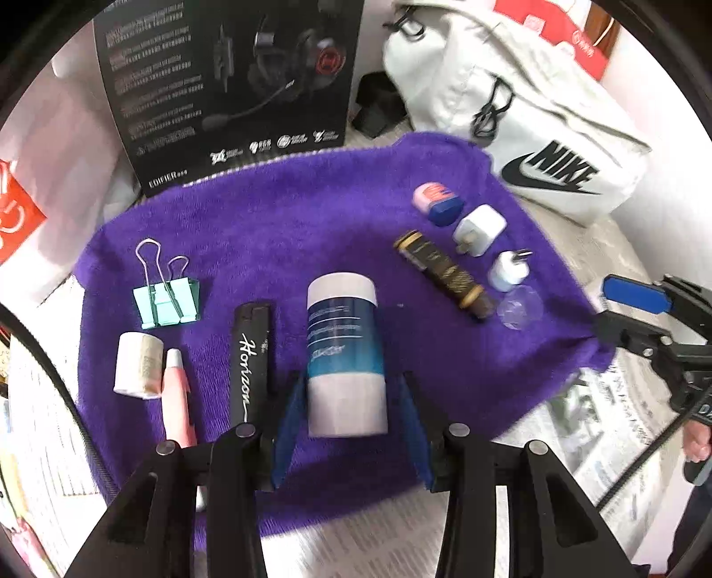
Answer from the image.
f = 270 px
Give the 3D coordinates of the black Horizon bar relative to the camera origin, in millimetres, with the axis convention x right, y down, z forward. (-52, 26, 129)
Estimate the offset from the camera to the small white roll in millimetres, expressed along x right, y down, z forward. (-107, 32, 104)
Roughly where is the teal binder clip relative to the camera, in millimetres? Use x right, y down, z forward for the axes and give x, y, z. (-108, -5, 134)
